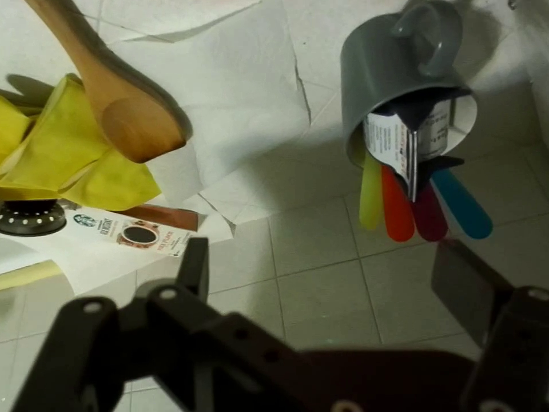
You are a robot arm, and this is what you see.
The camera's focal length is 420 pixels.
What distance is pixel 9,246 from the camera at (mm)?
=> around 584 mm
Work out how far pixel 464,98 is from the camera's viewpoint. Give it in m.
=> around 0.303 m
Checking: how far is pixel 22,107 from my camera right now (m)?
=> around 0.348 m
